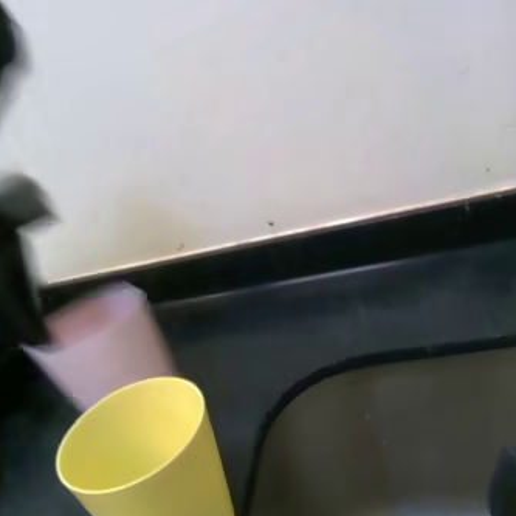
Starting from the pink cup at column 107, row 354, which way in the image do you go to reach the yellow cup at column 113, row 454: up or down? Answer: Down.
Would moving right or moving left take the gripper away from the yellow cup at column 113, row 454? Answer: Right.
For the gripper to distance itself from the pink cup at column 107, row 354, does it need to move left or right? Answer: Right.
